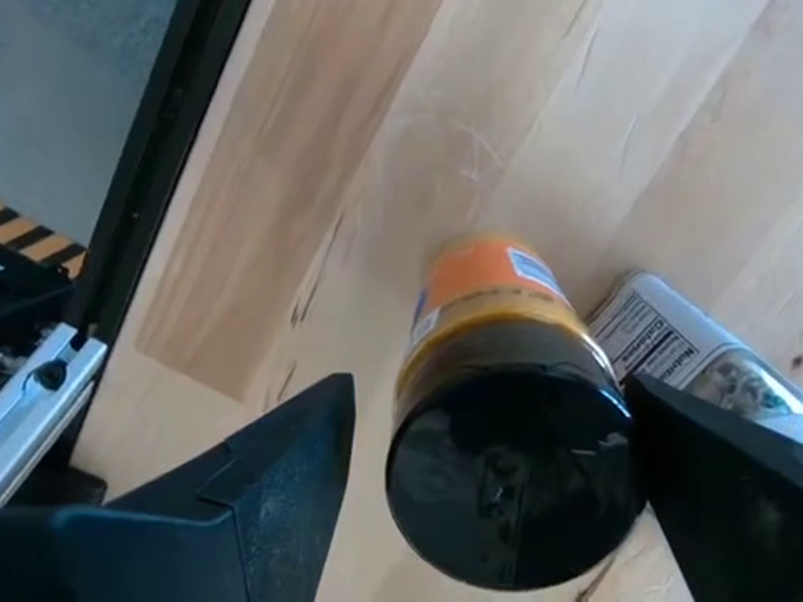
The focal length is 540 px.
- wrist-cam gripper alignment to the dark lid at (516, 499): Right by 0.1 in / down by 0.2 in
